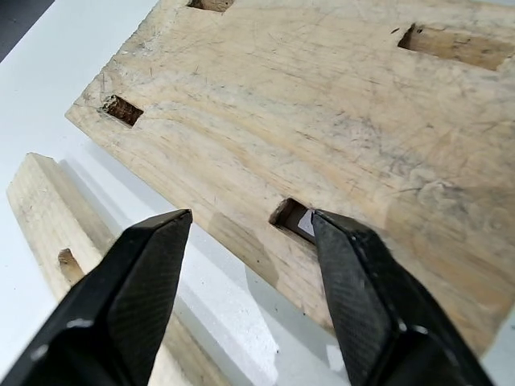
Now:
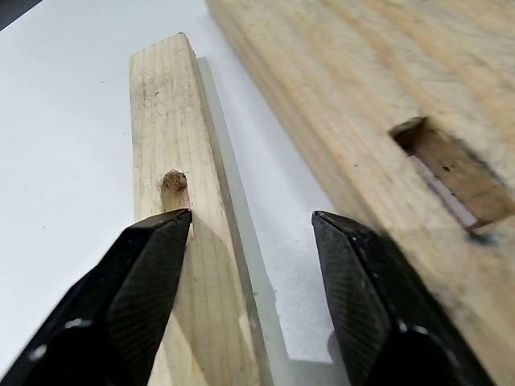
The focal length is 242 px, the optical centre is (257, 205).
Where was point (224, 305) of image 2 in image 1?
hidden
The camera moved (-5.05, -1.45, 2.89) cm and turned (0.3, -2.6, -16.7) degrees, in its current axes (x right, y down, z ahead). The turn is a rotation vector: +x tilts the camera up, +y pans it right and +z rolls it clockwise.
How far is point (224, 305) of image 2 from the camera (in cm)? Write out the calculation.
Match in image 1: hidden, so can't triangulate
Depth by eye: about 8.3 cm
